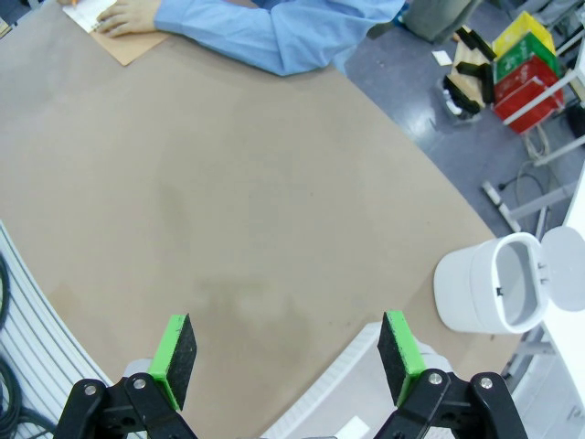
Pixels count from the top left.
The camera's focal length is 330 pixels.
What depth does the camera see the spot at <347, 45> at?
The spot at <347, 45> lies at roughly 49.7 cm from the camera.

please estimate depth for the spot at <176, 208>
The spot at <176, 208> lies at roughly 43.6 cm from the camera.

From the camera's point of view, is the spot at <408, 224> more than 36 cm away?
yes

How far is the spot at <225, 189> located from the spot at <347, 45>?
A straight line from the spot at <225, 189> to the spot at <347, 45> would be 31.8 cm long.

